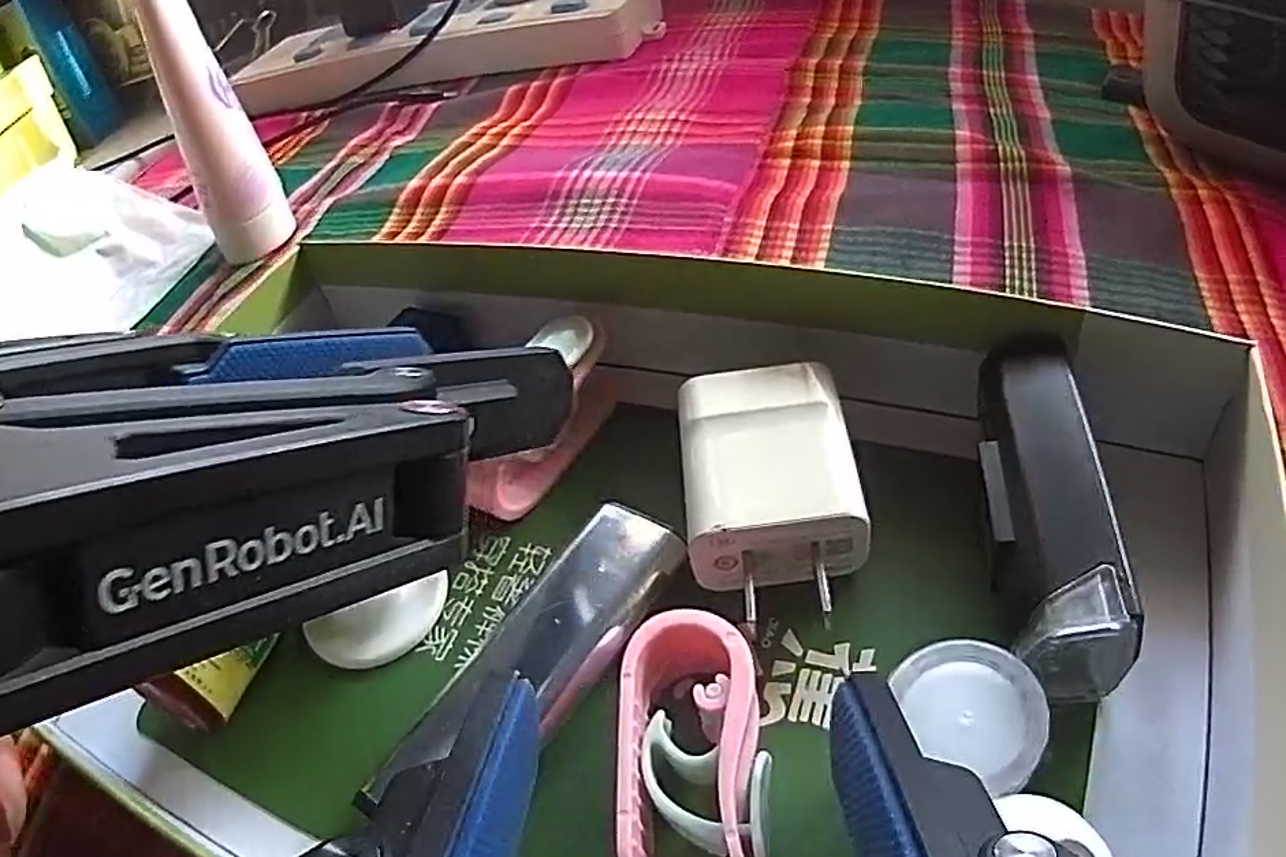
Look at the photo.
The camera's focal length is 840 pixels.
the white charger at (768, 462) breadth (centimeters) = 3.2
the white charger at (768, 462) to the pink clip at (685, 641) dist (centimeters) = 3.7
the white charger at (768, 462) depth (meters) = 0.154
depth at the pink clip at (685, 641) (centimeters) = 13.8
